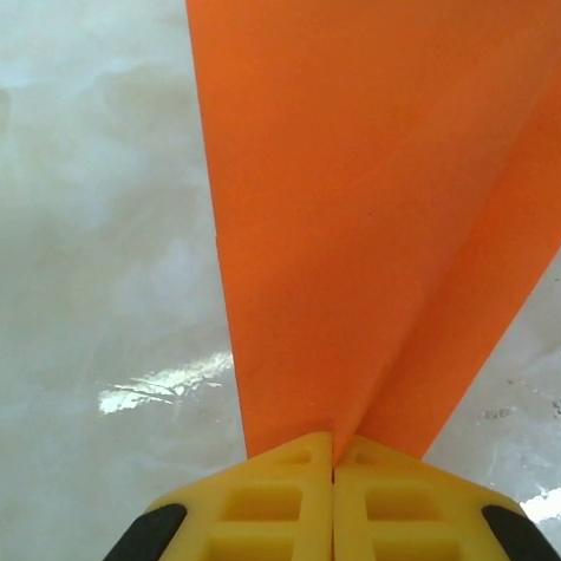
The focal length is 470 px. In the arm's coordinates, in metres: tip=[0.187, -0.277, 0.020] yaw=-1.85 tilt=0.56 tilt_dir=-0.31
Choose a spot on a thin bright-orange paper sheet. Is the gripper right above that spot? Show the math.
Thin bright-orange paper sheet: at (351, 213)
Going straight down, the gripper lands at: (334, 445)
Offset right in the picture ~ 0.004 m
Offset up in the picture ~ 0.053 m
Picture right, in the arm's axes = (cos(yaw), sin(yaw)) = (cos(-1.85), sin(-1.85)) = (-0.276, -0.961)
Picture up, in the arm's axes = (-sin(yaw), cos(yaw)) = (0.961, -0.276)
Move = offset right * picture right + offset up * picture up = 0.004 * (-0.276, -0.961) + 0.053 * (0.961, -0.276) = (0.050, -0.018) m
Goal = tip + move = (0.187, -0.277) + (0.050, -0.018) = (0.237, -0.295) m
Distance to move = sqrt(0.050**2 + (-0.018)**2) = 0.053 m
Lined up (within 0.02 m)? 0.053 >= 0.02, so no
